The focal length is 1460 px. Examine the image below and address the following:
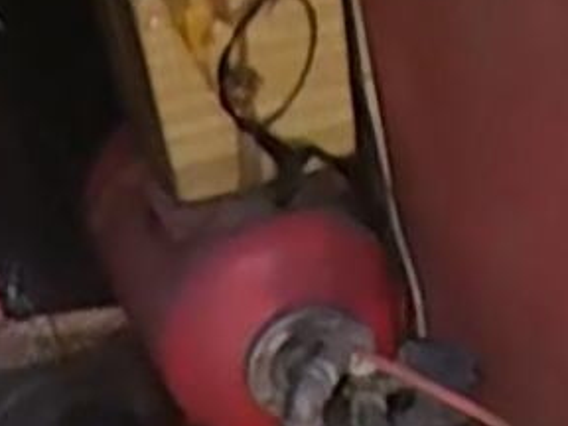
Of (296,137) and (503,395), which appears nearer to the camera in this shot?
(503,395)

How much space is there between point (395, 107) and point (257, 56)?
7.51 inches

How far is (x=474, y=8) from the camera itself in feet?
4.47

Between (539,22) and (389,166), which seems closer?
(539,22)

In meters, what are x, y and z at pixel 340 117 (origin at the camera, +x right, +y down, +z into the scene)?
(0.068, -0.116, 1.768)

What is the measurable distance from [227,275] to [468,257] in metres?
0.30

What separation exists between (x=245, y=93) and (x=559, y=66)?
536 millimetres

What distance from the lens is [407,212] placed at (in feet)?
5.92

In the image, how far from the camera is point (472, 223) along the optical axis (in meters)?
1.56

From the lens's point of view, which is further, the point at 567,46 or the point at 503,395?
the point at 503,395

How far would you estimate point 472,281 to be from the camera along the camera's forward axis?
1603 mm

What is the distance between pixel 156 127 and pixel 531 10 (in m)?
0.58

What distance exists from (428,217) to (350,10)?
0.26 metres

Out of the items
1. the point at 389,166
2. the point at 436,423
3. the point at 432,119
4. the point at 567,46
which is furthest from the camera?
the point at 389,166

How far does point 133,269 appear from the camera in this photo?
1.81 meters

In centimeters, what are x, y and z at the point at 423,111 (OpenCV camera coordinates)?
(15.8, -11.5, 165.3)

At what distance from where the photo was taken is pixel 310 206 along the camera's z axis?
1.81 metres

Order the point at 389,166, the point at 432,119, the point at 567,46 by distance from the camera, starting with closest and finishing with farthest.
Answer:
the point at 567,46 → the point at 432,119 → the point at 389,166

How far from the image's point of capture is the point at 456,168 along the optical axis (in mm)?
1569

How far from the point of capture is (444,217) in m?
1.65

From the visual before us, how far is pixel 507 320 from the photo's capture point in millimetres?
1507

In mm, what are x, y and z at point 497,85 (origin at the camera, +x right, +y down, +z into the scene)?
(206, -122, 1396)

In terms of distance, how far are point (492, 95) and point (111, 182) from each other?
0.57 m
